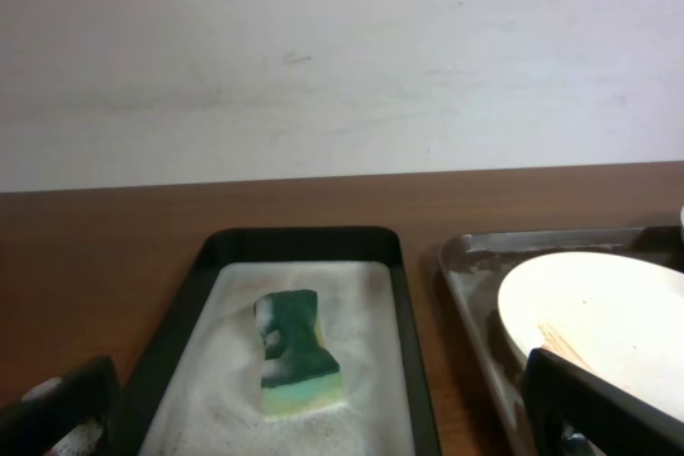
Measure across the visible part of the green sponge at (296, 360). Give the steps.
Actual size ≈ 9.2 cm
Opposite edges: (284, 292), (305, 410)
Apparent size = √((305 − 284)² + (410 − 292)²) = 120 px
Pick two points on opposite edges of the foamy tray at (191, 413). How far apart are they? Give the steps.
Actual size ≈ 19.6 cm
Opposite edges: (151, 341), (417, 341)
Apparent size = 417 − 151 = 266 px
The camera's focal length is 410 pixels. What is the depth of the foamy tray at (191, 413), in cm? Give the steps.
Depth = focal length × actual size ÷ apparent size = 410 × 19.6 ÷ 266 = 30.2 cm
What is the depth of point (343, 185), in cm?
60.2
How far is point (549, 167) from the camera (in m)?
0.61
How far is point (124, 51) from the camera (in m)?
0.53
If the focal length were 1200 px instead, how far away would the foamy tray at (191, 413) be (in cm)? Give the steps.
Depth = focal length × actual size ÷ apparent size = 1200 × 19.6 ÷ 266 = 88.4 cm
